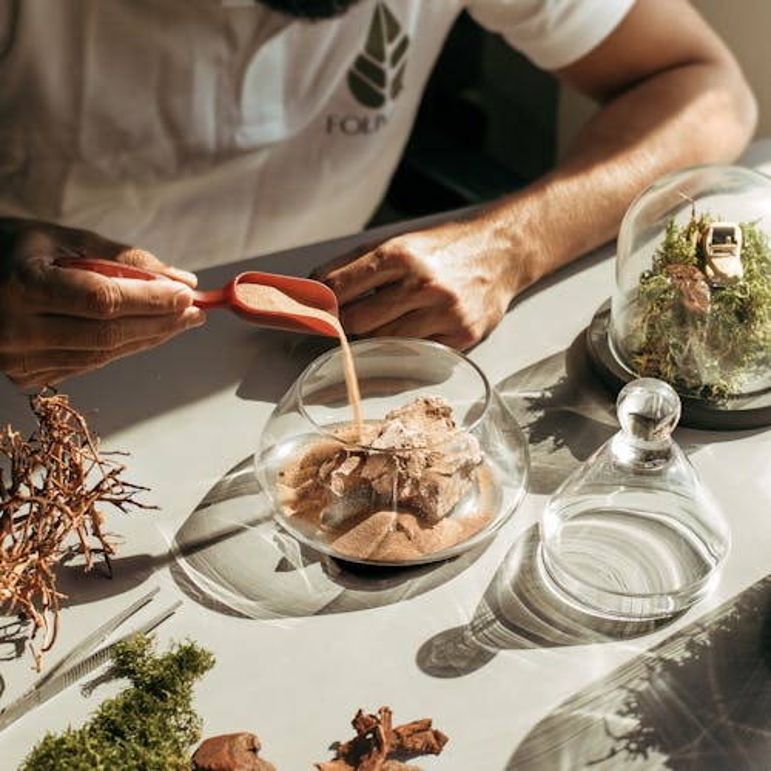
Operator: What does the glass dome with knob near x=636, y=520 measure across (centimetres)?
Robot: 10 cm.
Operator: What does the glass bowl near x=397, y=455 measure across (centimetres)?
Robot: 15 cm.
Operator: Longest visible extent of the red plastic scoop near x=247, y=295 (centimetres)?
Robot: 17 cm.
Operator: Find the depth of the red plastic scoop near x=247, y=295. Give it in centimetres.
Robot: 96 cm.
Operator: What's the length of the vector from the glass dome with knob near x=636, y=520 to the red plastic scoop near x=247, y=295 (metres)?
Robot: 0.26 m.
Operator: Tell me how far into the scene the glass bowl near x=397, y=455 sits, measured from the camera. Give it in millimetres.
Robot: 882 mm.
